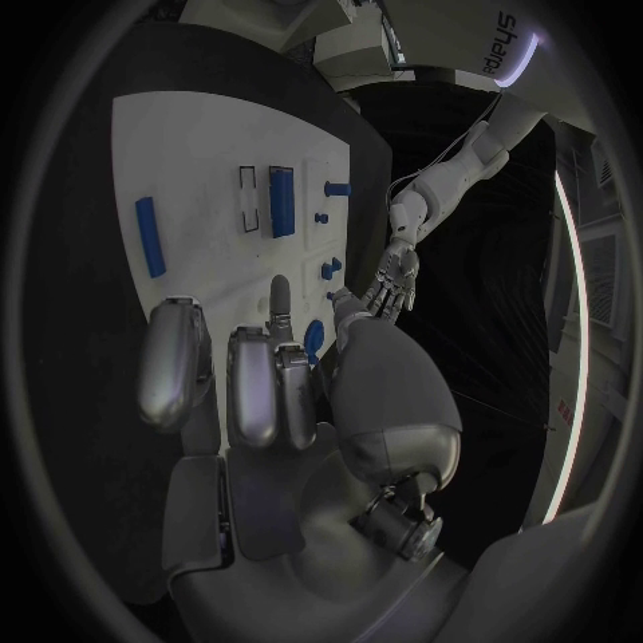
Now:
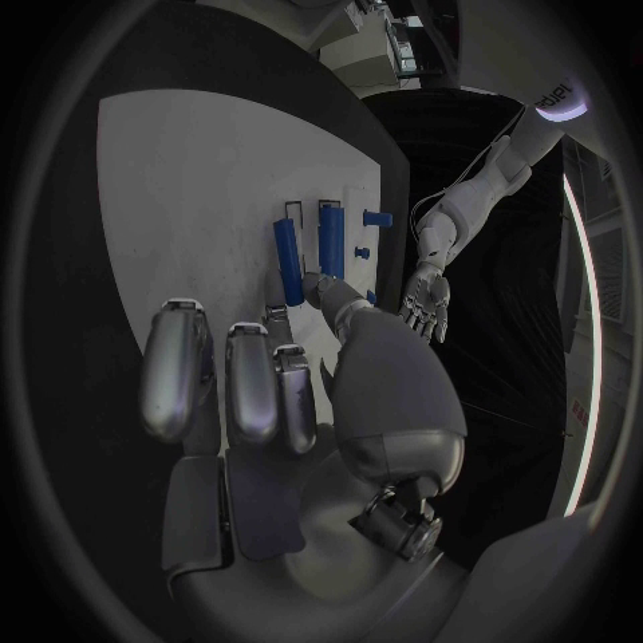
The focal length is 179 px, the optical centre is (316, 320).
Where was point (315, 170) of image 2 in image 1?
[273, 145]
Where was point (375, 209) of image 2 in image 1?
[339, 182]
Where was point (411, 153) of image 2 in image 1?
[401, 143]
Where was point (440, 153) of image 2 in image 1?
[429, 144]
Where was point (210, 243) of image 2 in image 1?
[183, 195]
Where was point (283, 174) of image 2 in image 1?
[242, 148]
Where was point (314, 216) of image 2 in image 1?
[267, 180]
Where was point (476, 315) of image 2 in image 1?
[458, 302]
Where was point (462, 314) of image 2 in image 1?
[444, 300]
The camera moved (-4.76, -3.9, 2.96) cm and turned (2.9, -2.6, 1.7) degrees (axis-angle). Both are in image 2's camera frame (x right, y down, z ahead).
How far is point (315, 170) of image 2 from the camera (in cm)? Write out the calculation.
Same point in image 1: (273, 145)
Lens distortion: too large to triangulate
Depth ≈ 15.5 cm
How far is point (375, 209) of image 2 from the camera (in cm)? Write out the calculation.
Same point in image 1: (339, 182)
Lens distortion: too large to triangulate
Depth ≈ 29.6 cm
